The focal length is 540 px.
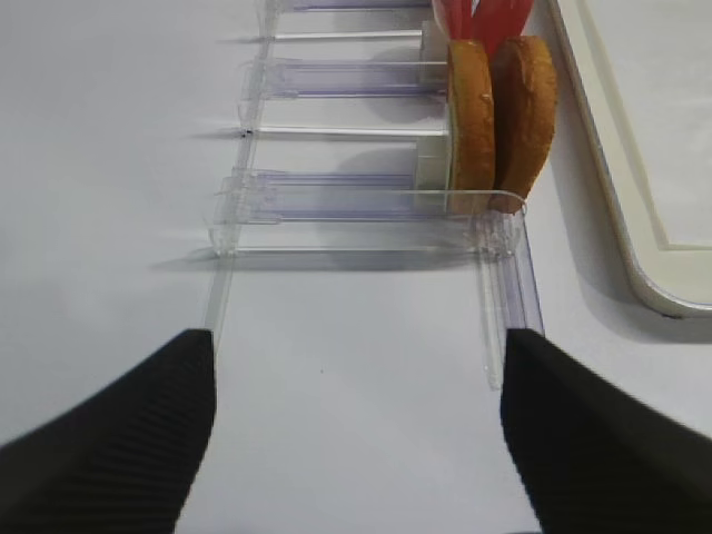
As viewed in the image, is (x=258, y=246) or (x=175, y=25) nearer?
(x=258, y=246)

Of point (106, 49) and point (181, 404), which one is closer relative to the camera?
point (181, 404)

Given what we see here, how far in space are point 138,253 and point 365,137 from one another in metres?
0.171

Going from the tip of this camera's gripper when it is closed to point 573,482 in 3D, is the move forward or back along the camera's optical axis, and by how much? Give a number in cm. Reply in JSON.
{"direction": "back", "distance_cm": 3.4}

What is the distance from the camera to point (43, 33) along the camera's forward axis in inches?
18.64

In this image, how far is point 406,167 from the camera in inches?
14.63

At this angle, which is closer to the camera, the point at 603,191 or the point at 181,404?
the point at 181,404

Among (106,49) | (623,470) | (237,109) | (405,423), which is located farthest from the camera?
(106,49)

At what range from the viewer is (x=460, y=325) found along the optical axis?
0.304 metres

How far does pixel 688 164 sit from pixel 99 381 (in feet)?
1.248

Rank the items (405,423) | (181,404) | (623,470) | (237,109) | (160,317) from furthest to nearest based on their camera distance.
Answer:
(237,109) → (160,317) → (405,423) → (181,404) → (623,470)

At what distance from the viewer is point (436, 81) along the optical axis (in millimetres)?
412

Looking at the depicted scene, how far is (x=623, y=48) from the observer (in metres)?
0.426

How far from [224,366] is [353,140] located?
18.1cm

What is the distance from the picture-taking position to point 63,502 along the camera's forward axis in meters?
0.062

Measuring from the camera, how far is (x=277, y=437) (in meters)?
0.273

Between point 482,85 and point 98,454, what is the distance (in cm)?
24.4

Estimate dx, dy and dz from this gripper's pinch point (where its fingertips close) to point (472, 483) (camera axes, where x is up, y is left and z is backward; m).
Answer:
(-0.086, -0.053, -0.137)

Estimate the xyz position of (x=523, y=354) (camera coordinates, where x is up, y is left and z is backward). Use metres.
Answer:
(-0.022, -0.032, -0.105)

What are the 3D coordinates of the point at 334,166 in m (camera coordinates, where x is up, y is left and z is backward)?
(0.052, 0.016, -0.375)

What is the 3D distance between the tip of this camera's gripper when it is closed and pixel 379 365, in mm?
176

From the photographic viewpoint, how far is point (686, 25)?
440 millimetres

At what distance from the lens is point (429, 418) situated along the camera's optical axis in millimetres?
276

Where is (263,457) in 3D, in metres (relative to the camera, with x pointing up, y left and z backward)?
(-0.106, 0.046, -0.268)

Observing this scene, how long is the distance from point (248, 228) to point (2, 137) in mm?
210

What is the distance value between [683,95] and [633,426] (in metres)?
0.394

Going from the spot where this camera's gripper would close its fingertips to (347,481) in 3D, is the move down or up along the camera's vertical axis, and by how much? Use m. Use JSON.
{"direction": "down", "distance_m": 0.086}
